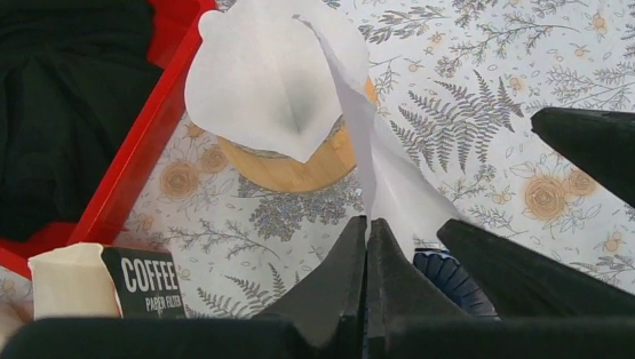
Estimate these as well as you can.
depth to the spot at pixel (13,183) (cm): 47.5
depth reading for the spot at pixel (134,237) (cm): 51.1
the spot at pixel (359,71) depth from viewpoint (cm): 28.1
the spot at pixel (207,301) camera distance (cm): 49.0
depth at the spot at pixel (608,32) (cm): 48.5
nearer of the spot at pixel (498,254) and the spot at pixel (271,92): spot at pixel (498,254)
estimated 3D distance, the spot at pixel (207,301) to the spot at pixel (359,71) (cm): 30.3
